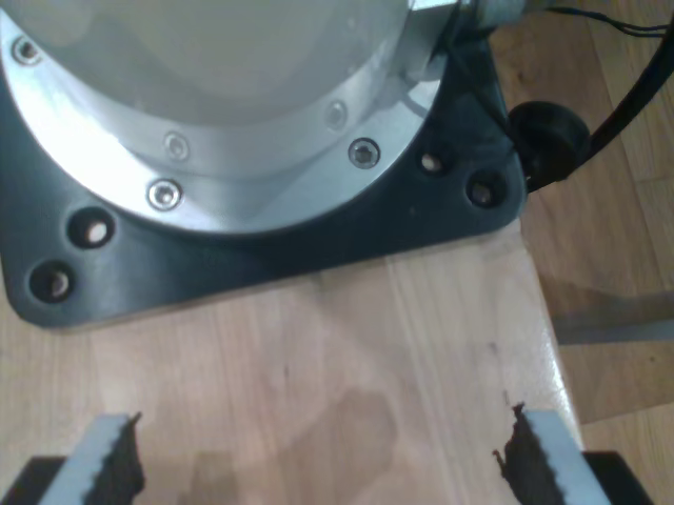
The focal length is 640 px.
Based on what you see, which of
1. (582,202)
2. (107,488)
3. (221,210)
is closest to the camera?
(107,488)

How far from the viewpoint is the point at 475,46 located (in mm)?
143

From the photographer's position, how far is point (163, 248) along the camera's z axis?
6.78 inches

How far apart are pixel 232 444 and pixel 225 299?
41mm

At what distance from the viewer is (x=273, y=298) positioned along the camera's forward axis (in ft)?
0.61

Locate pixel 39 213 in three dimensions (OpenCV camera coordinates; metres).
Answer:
(-0.083, -0.012, 0.179)

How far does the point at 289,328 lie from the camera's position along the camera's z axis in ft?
0.61

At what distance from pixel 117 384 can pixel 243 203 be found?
67 millimetres

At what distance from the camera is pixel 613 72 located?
3.568 ft

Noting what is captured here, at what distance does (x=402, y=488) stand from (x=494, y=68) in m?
0.13

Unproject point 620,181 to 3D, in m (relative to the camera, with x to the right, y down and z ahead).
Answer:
(0.457, -0.123, 1.047)

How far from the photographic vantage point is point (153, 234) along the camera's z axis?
0.556ft

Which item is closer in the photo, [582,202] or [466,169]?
[466,169]

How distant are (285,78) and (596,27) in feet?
3.79

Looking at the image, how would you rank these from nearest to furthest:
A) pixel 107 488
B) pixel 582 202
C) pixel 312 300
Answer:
pixel 107 488 → pixel 312 300 → pixel 582 202

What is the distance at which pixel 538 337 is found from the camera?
0.19 meters

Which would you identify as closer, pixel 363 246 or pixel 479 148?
pixel 363 246

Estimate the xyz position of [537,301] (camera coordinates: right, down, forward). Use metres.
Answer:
(0.060, 0.013, 0.194)

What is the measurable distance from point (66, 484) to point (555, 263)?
3.263 feet

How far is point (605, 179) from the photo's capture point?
104.6 cm

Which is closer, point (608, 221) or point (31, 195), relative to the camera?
point (31, 195)

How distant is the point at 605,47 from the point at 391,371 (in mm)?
1075

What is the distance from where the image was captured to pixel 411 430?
0.18 meters
